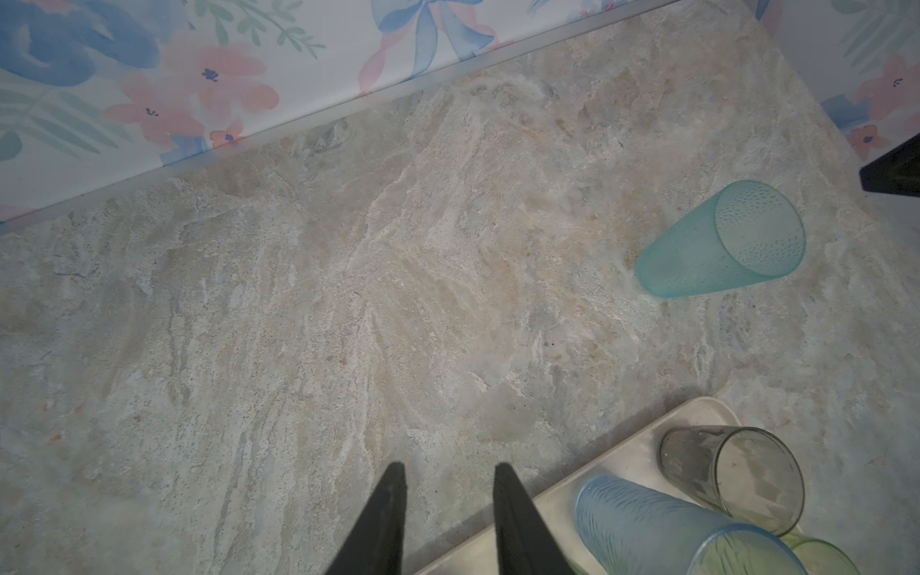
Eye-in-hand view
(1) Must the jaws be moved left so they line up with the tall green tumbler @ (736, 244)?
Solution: No.
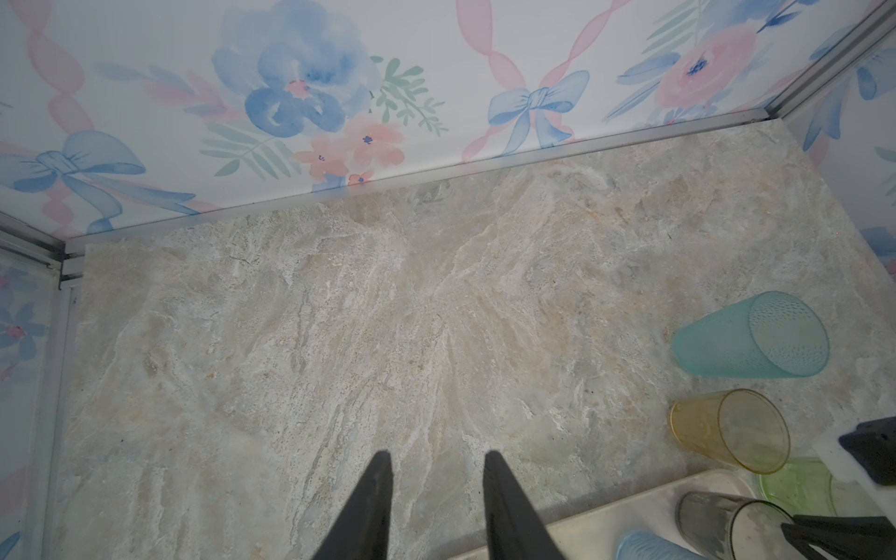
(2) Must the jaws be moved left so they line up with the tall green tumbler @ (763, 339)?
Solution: No.
